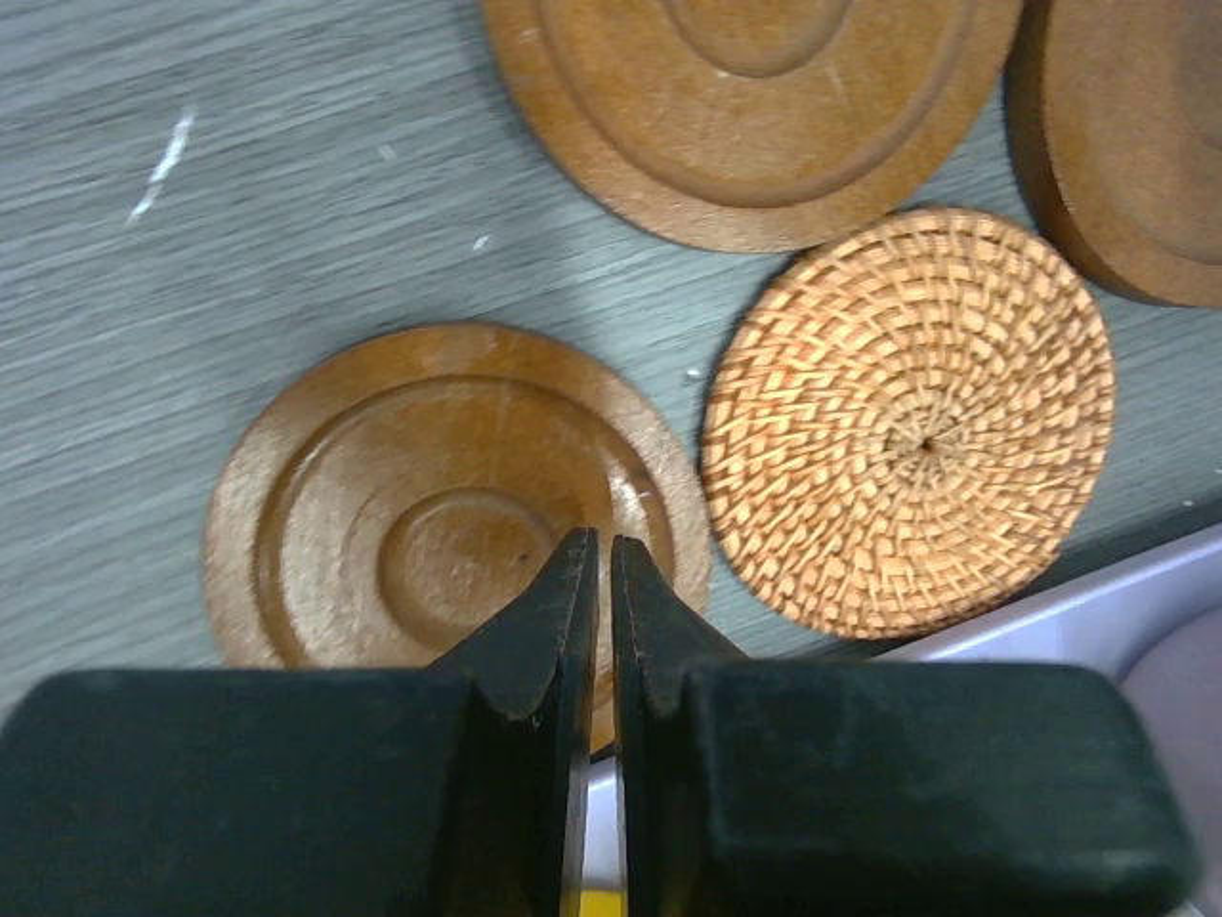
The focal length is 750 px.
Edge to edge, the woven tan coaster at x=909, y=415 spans 4.1 inches.
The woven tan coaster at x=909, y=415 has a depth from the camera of 6.9 inches.
